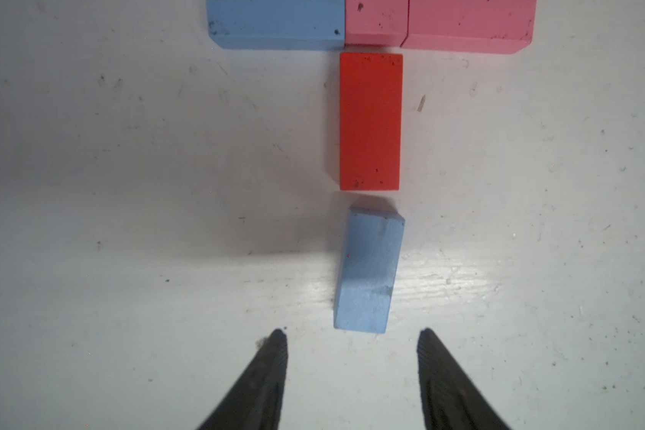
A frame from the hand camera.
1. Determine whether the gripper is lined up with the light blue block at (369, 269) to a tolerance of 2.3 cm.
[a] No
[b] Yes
b
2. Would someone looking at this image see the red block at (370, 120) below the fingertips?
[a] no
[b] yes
a
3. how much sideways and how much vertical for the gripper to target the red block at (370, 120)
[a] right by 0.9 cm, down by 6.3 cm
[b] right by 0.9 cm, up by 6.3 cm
b
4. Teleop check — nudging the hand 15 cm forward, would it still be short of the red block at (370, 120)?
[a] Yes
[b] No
b
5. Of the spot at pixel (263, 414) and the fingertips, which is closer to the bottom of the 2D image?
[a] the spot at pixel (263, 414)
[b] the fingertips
a
